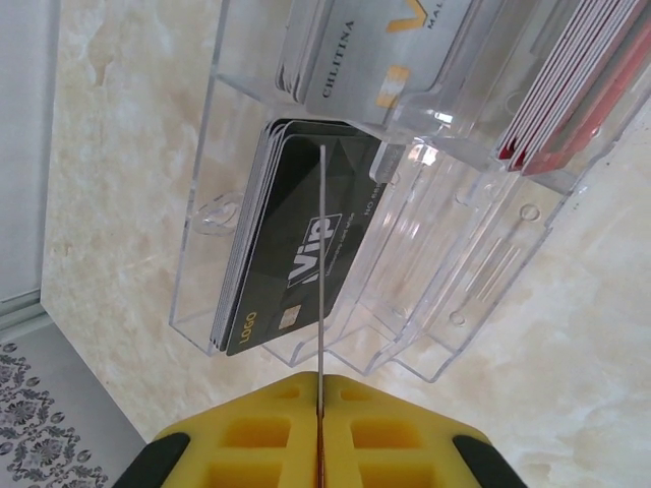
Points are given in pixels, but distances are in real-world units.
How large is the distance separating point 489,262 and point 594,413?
80 mm

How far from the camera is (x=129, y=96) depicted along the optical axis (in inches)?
11.37

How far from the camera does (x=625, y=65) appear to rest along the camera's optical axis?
109 mm

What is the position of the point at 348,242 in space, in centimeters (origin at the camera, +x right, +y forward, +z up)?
(1.1, 14.9, 0.2)

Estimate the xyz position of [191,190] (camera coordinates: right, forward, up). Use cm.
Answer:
(-8.8, 27.9, 4.0)

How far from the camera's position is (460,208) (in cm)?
18.0

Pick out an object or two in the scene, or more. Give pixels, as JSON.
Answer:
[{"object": "clear box", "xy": [448, 304]}, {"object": "thin card", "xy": [320, 304]}]

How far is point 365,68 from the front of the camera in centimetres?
10.3

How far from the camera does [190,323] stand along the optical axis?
330 millimetres

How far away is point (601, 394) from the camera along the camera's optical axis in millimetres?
170

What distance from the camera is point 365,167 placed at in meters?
0.129

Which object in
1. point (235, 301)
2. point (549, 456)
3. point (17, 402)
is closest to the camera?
point (235, 301)

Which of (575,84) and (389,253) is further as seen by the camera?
(389,253)

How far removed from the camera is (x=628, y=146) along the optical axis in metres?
0.141

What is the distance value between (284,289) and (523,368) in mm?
123

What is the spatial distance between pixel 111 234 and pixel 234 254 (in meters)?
0.284

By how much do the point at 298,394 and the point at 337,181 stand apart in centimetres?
6.9

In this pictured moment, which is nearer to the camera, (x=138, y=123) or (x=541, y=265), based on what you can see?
(x=541, y=265)
